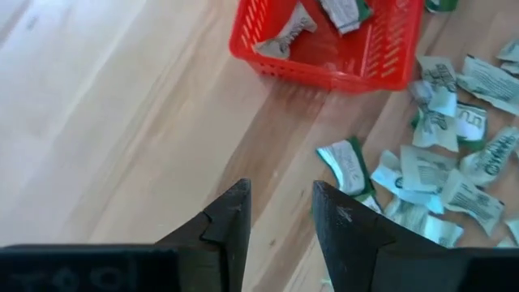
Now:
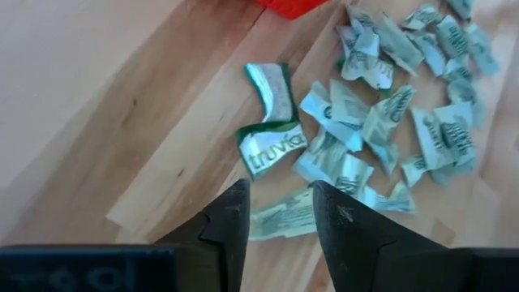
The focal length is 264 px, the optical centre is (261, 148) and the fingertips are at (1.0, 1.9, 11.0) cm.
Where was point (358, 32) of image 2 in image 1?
[429, 92]
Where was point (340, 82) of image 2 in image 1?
[412, 148]
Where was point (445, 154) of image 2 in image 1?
out of view
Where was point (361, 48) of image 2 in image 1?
[435, 107]
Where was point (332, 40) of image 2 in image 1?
[403, 100]
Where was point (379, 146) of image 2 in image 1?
[466, 207]
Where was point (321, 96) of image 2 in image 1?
[390, 168]
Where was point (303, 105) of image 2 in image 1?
[374, 176]
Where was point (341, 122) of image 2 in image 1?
[414, 190]
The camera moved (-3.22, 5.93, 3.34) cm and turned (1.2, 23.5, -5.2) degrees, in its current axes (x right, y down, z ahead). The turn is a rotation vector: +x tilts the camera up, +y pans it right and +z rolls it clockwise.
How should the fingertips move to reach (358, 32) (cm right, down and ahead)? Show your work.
Match in image 1: (429, 92)
Lens distortion: small
Corrected for the turn = (429, 92) rotated by (-1.2, -23.5, 5.2) degrees = (306, 114)
Shift in y = 114 - 32 = 82 px
Pixels from centre = 114 - 148 = -34 px
Depth = (focal length * move down - pixels from centre * move ahead) / shift = (264 * 5.93 - (-34) * 3.34) / 82 = (1565.52 - (-113.56)) / 82 = 1679.08 / 82 = 20.5 cm
Right of the camera ~ 7.6 cm
Down from the camera ~ -9.2 cm
From the fingertips = (right, down, depth) - fingertips = (7.6, -9.2, 20.5) - (1.0, 1.9, 11.0) = (6.6, -11.1, 9.5) cm
Between the fingers? no
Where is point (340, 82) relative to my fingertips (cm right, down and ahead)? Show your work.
Match in image 1: (412, 148)
Lens distortion: small
Corrected for the turn = (412, 148) rotated by (-1.2, -23.5, 5.2) degrees = (289, 161)
Shift in y = 161 - 82 = 79 px
Pixels from centre = 161 - 148 = 13 px
Depth = (focal length * move down - pixels from centre * move ahead) / shift = (264 * 5.93 - 13 * 3.34) / 79 = (1565.52 - 43.42) / 79 = 1522.1 / 79 = 19.3 cm
Right of the camera = (x - centre x) * depth / focal length = (340 - 261) * 19.3 / 264 = 5.8 cm
Down from the camera = (y - centre y) * depth / focal length = (82 - 148) * 19.3 / 264 = -4.8 cm
From the fingertips = (right, down, depth) - fingertips = (5.8, -4.8, 19.3) - (1.0, 1.9, 11.0) = (4.8, -6.7, 8.3) cm
Between the fingers? no
